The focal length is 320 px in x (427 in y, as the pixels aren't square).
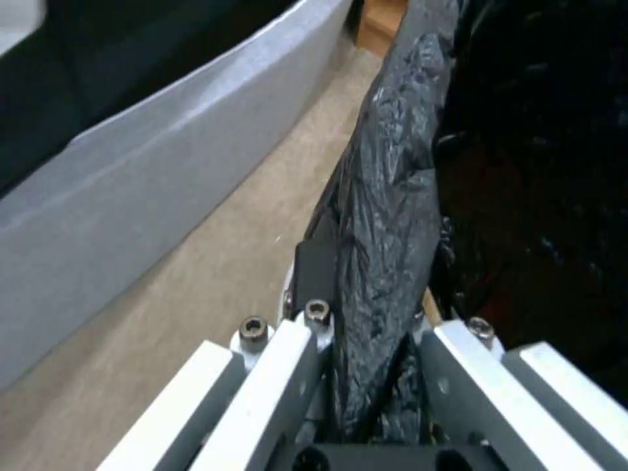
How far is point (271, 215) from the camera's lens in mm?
557

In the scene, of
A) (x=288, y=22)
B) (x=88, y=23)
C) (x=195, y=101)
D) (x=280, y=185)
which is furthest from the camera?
(x=280, y=185)

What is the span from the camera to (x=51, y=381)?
384mm

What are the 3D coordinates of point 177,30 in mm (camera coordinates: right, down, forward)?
(-152, -172, 354)

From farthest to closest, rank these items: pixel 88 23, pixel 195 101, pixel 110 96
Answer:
1. pixel 195 101
2. pixel 110 96
3. pixel 88 23

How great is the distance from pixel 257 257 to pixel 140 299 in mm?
174

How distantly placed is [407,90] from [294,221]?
0.449 m

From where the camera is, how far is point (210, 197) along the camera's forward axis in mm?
510

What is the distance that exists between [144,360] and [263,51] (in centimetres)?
36.2

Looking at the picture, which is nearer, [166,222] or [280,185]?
[166,222]

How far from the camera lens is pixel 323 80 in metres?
0.762

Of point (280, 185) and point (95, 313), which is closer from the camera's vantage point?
point (95, 313)

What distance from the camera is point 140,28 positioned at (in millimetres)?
314

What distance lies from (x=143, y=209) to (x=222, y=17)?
0.206m

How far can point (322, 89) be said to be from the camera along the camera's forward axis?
74.6 cm

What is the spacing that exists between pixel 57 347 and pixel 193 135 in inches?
10.51

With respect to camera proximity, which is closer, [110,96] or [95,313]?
[110,96]

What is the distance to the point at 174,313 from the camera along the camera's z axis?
1.473ft

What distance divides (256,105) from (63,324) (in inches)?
13.23

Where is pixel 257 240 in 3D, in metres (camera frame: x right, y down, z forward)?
(-0.093, 0.007, 0.529)

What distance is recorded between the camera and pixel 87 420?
1.222ft

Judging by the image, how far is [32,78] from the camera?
0.807 feet

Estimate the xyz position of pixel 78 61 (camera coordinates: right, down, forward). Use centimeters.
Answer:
(-20.4, -11.3, 27.3)
